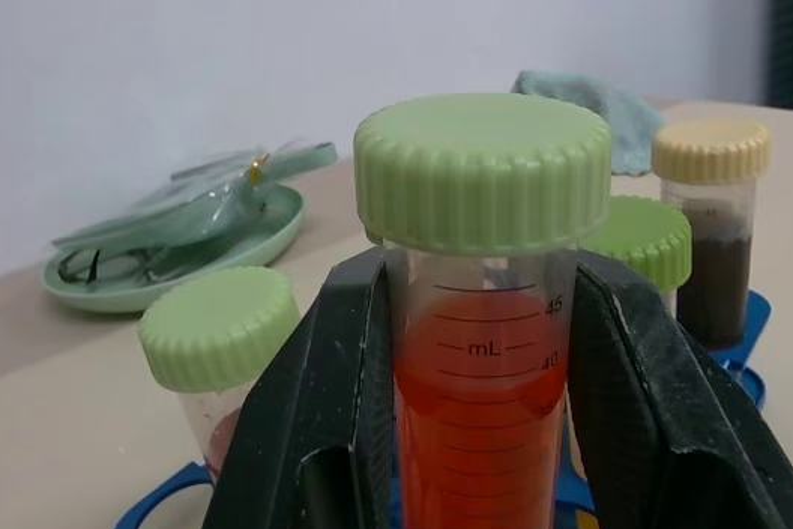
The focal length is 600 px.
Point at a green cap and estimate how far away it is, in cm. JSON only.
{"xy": [464, 175], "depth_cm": 6.5}
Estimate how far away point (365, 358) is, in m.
0.069
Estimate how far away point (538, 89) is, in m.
0.568
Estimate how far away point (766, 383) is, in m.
0.242
